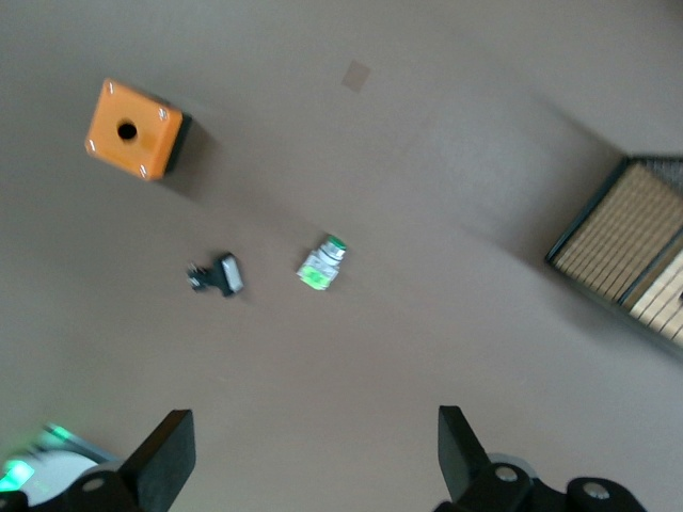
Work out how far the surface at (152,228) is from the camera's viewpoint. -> 0.521 m
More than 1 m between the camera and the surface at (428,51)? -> No
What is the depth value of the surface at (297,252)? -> 0.526 m
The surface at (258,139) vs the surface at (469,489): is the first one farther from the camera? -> Yes
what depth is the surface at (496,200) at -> 0.504 m
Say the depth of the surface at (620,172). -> 0.488 m
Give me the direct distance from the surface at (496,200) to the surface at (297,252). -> 0.255 m
